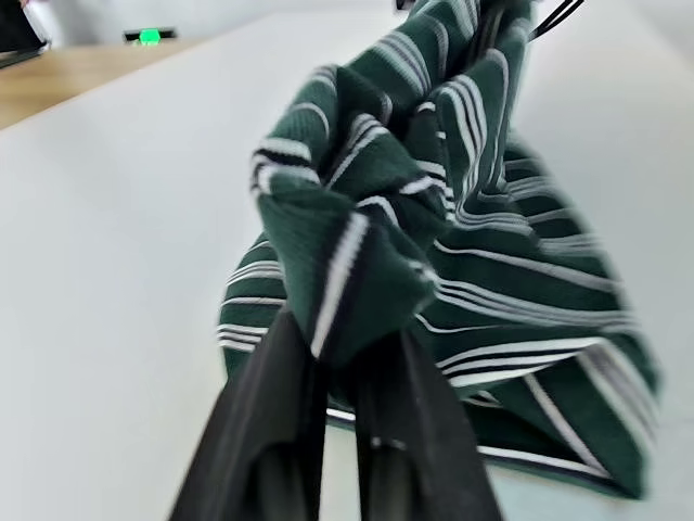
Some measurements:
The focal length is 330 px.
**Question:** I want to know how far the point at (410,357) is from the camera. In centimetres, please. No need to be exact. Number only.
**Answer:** 6

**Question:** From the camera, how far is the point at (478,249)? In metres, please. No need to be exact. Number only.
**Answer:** 0.17

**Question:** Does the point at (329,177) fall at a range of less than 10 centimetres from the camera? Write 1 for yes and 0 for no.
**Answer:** 1

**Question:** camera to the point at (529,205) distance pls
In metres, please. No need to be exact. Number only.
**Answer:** 0.19

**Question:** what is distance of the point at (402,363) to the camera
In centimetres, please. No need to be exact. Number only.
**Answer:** 6

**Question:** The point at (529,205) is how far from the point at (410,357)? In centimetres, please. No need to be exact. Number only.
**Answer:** 17

